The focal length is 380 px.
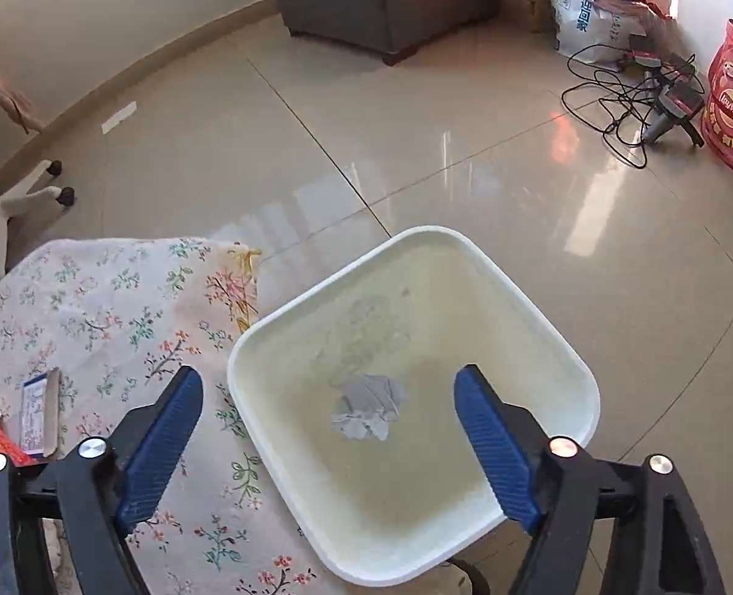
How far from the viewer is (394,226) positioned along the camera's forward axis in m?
0.662

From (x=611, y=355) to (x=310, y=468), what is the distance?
46.5 centimetres

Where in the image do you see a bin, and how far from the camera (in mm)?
(517,333), 298 mm

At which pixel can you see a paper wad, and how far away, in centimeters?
[369, 408], 46.3 centimeters

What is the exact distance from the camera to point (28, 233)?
899 mm

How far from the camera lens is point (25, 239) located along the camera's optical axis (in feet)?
2.908

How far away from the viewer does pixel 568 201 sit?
2.057 feet

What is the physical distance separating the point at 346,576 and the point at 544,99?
0.989m

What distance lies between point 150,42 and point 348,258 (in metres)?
1.503

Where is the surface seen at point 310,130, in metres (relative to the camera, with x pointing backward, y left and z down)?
(-0.834, 0.128, -0.398)

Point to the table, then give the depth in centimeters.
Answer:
(209, 548), 21.0 centimeters

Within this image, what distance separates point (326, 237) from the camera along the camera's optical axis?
2.210 ft

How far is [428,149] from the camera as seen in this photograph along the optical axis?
74.0 cm

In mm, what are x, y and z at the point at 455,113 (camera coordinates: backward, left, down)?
(-782, -214, -417)

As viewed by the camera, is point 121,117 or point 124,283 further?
point 121,117

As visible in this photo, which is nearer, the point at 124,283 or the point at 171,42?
the point at 124,283

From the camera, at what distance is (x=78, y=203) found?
905 mm

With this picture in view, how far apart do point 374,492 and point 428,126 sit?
723 mm

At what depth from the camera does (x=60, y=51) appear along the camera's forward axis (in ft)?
3.151

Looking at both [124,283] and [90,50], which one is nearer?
[124,283]
